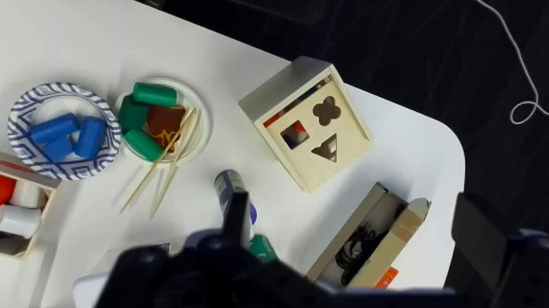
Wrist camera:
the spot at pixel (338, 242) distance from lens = 81.5 cm
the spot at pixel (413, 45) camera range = 155.4 cm
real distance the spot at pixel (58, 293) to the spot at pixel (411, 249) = 75.9 cm
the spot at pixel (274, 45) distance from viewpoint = 141.3 cm
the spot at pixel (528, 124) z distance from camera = 182.6 cm
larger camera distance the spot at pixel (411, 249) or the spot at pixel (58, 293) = The spot at pixel (411, 249)
